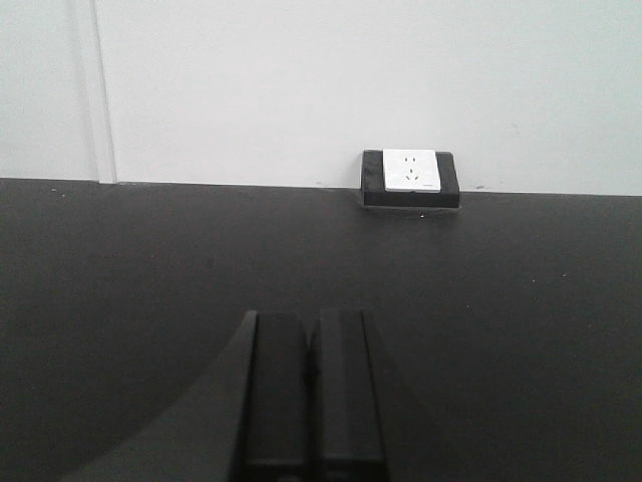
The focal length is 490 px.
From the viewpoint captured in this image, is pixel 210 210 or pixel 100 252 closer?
pixel 100 252

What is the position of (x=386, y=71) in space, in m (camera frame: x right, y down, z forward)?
(0.117, -0.222, 0.758)

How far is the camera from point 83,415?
1.116 feet

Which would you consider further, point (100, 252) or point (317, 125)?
point (317, 125)

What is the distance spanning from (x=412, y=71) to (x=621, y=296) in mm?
424

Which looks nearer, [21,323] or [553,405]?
[553,405]

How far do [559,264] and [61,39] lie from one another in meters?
0.76

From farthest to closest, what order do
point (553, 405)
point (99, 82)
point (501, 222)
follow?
point (99, 82) → point (501, 222) → point (553, 405)

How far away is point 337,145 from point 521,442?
551 mm

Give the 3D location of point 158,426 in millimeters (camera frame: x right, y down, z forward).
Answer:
(-23, 32, 76)

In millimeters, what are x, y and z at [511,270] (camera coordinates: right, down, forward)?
(225, 60, 559)

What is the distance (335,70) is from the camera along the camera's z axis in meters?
0.76

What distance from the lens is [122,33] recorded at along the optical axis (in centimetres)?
74.6

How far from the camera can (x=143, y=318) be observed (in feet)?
1.48

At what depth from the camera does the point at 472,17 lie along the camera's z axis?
0.73 metres

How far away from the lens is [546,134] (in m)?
0.79

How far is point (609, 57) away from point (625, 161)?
6.71 inches

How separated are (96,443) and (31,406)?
0.218 ft

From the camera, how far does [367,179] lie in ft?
2.49

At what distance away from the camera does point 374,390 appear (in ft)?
0.29

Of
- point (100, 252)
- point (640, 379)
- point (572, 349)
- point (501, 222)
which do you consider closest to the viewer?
point (640, 379)

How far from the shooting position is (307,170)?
0.82 meters

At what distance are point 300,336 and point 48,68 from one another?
81.9 cm
